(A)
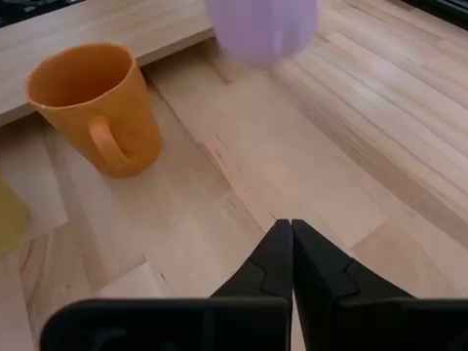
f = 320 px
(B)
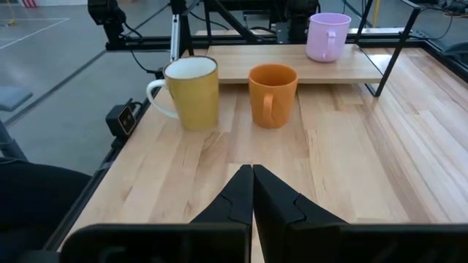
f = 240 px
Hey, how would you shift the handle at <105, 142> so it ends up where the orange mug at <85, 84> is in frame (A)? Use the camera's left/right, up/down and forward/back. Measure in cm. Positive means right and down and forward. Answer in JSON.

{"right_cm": -4.5, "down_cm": -6.0, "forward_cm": 5.4}

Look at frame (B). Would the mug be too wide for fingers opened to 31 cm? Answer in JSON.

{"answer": false}

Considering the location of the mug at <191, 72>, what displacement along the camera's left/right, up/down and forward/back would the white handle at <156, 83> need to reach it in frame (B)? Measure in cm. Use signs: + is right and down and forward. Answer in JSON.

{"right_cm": 5.6, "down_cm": -2.4, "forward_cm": 1.9}

